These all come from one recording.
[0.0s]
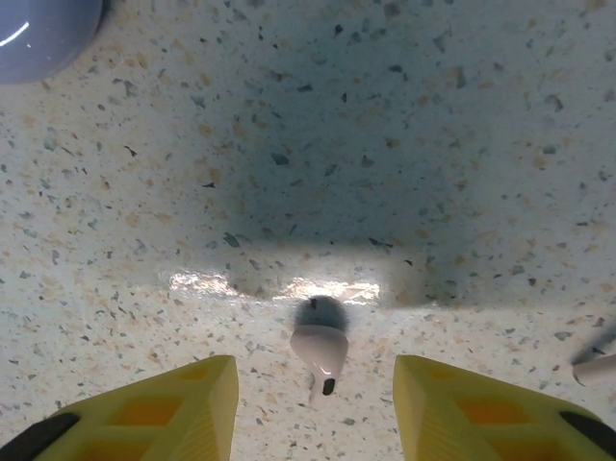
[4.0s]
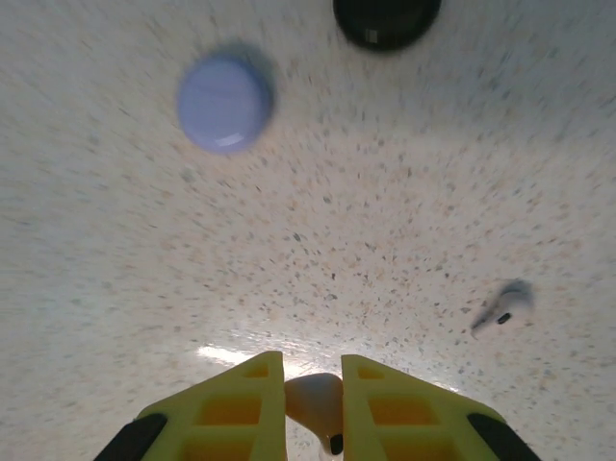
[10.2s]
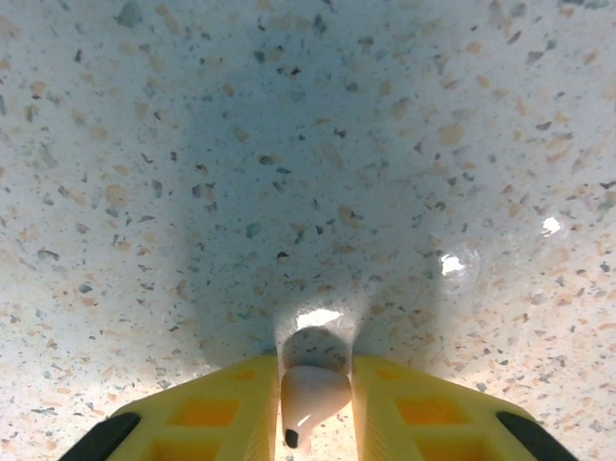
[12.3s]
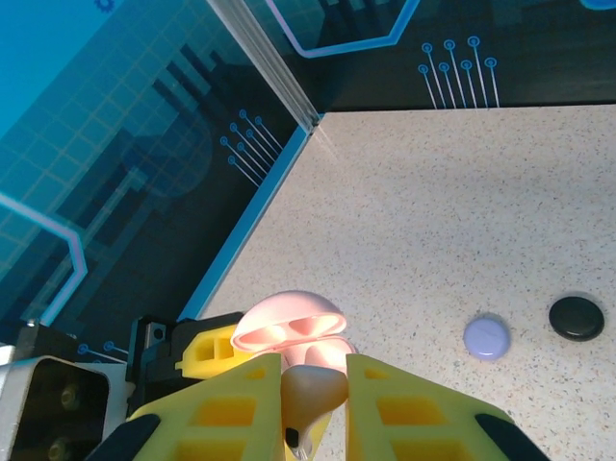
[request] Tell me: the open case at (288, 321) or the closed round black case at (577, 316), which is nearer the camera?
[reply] open case
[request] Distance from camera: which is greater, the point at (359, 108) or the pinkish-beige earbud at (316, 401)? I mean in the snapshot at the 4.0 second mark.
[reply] point at (359, 108)
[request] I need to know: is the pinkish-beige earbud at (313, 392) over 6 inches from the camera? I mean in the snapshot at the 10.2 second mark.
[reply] No.
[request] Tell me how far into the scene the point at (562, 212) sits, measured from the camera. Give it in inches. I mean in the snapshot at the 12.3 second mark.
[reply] 18.9
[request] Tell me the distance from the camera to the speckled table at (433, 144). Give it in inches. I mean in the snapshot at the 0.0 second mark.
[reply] 3.5
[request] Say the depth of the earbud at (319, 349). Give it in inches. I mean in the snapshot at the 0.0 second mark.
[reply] 4.0
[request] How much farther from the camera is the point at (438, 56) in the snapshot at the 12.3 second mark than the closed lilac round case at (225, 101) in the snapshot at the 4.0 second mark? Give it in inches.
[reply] 16.4
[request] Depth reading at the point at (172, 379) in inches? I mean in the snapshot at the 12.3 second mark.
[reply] 6.8
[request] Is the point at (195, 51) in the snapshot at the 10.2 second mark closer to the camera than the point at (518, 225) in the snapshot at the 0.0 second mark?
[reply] Yes.
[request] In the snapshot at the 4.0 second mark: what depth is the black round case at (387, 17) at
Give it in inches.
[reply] 6.6
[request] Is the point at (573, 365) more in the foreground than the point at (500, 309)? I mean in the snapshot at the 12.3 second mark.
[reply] Yes.
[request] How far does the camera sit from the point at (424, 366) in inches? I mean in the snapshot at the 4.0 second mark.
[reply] 8.1
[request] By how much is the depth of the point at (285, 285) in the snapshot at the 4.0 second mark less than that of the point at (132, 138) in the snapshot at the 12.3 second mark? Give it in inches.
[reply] 16.8
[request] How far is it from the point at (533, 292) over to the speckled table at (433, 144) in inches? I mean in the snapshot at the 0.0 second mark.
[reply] 2.0
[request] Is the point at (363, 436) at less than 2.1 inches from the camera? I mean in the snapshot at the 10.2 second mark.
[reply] No.
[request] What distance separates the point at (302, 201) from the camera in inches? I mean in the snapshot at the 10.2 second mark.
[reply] 2.9
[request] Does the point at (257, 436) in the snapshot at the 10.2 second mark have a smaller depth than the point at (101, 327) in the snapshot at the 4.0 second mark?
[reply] Yes.
